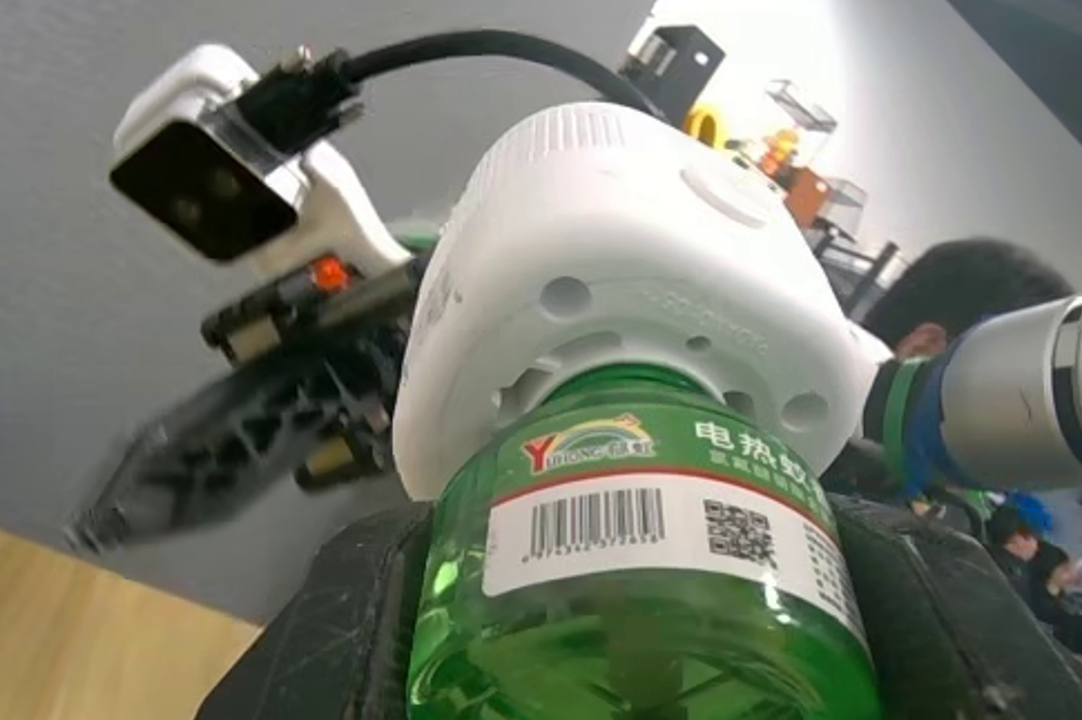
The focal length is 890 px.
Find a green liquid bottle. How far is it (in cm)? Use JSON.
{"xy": [639, 663], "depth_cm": 6.9}
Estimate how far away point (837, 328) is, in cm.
10.7
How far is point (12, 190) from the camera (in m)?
0.57
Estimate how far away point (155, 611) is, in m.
0.47
